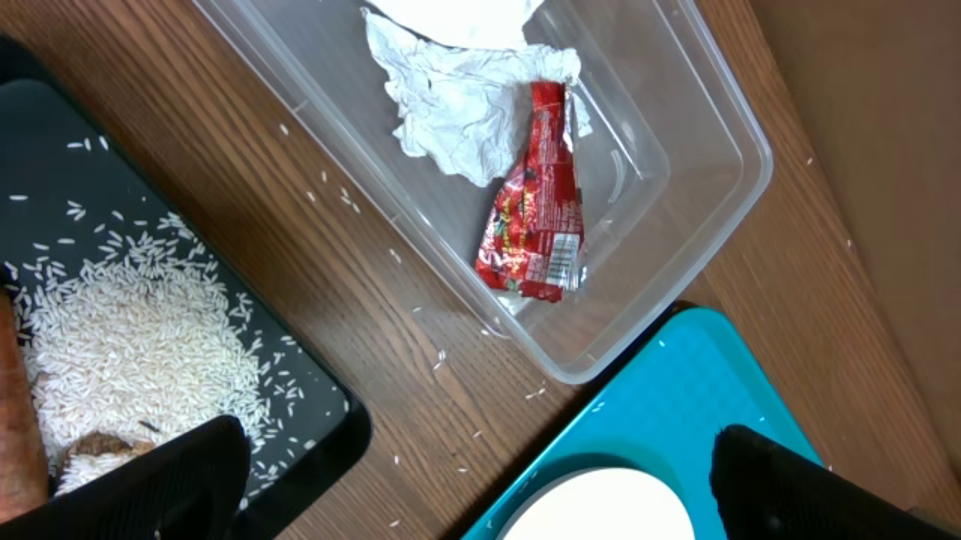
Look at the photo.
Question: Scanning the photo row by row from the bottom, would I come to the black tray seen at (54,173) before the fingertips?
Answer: no

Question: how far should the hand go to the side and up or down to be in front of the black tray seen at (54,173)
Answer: left by 21.6 cm, up by 1.0 cm

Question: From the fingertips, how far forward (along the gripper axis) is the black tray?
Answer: 17.0 cm

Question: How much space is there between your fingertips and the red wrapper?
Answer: 22.8 cm

